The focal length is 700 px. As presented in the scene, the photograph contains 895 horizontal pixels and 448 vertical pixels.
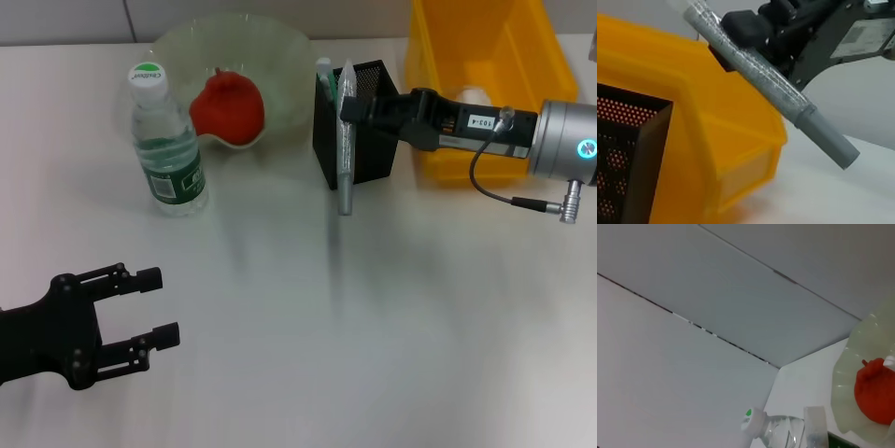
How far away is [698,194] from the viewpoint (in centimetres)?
50.4

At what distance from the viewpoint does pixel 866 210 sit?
0.67 metres

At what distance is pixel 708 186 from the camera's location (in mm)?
497

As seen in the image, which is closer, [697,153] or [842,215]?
[697,153]

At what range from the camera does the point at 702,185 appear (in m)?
0.50

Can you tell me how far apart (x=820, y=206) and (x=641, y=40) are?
0.732ft

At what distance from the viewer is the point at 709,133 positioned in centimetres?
62.3

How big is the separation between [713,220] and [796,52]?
0.22 meters

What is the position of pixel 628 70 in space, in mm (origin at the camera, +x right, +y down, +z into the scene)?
(-82, -30, 502)

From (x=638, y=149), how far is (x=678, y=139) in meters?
0.10

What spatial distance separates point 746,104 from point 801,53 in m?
0.22

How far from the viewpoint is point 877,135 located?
94.9 centimetres

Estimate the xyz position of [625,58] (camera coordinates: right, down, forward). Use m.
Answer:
(-0.086, -0.038, 0.506)

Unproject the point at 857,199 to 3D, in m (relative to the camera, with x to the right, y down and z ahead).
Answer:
(0.109, 0.085, 0.694)

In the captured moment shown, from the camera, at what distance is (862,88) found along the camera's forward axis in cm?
94.7

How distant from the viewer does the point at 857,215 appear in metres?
0.65

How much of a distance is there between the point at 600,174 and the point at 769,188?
0.29m

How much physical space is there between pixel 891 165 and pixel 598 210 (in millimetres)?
491

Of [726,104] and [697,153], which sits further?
[726,104]

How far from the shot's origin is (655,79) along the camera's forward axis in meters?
0.49
